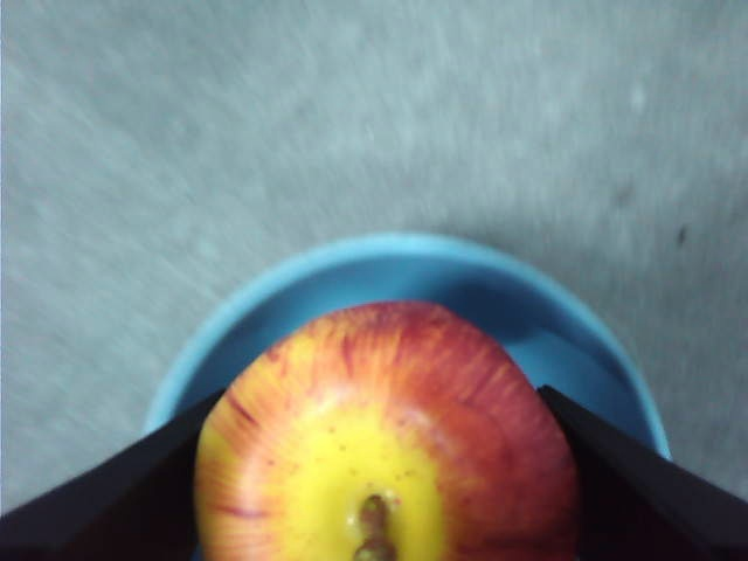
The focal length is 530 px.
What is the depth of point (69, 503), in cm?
7.6
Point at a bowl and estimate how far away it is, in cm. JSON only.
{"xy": [565, 350], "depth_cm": 14.2}
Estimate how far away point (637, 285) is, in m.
0.183
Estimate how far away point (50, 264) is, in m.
0.191
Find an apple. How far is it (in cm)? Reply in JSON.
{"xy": [386, 435], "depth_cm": 7.8}
